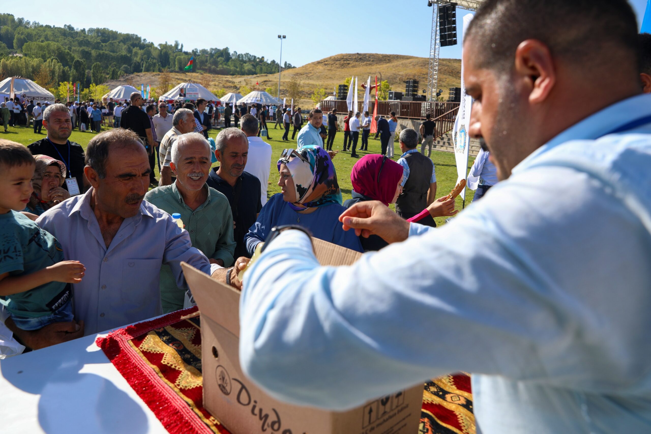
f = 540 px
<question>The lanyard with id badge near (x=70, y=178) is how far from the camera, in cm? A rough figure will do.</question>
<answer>About 275 centimetres.</answer>
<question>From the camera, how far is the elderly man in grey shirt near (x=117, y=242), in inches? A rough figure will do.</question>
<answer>That's 72 inches.</answer>
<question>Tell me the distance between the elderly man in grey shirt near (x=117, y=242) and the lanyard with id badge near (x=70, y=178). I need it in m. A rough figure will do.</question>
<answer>1.14 metres</answer>
